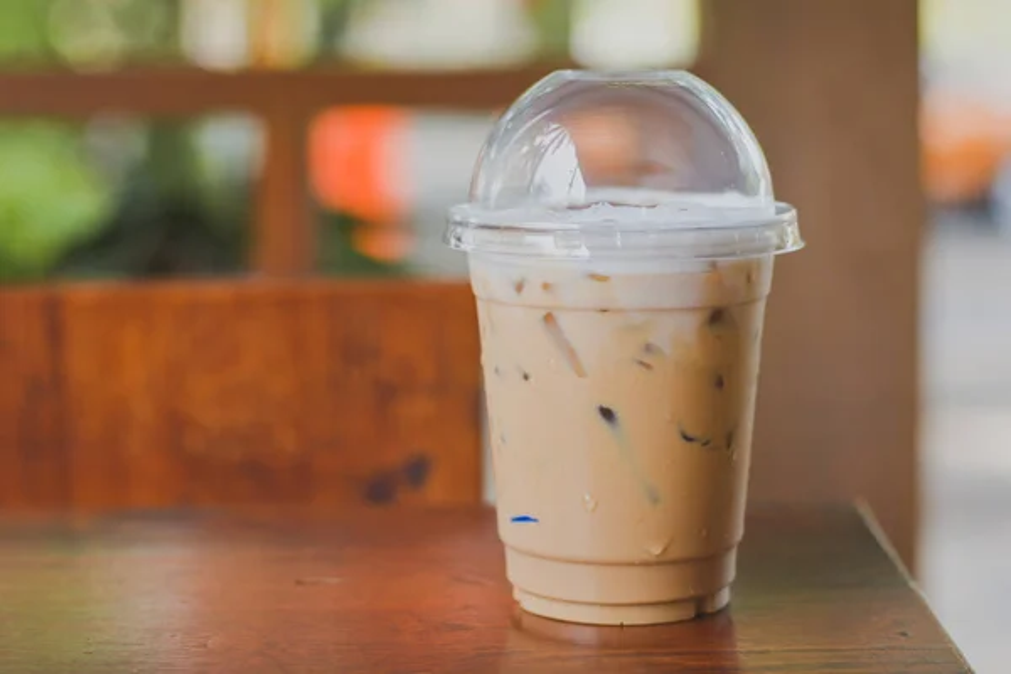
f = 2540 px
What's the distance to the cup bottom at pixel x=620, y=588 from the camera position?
70.9 centimetres
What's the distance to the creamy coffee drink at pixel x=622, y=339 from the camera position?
69.4 centimetres
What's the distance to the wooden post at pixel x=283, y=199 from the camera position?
129.3 centimetres
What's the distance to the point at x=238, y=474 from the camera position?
105.5 centimetres
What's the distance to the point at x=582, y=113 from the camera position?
73.7 centimetres
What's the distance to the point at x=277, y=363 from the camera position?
105.2 centimetres
